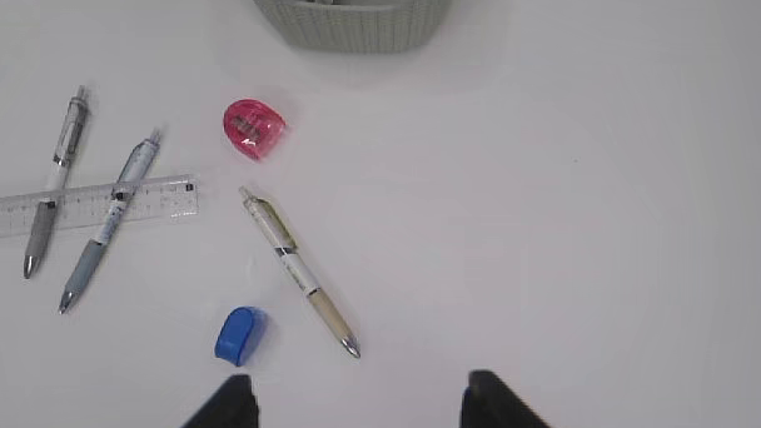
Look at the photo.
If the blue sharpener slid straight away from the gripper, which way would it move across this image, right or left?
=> left
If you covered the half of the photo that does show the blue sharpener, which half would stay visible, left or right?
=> right
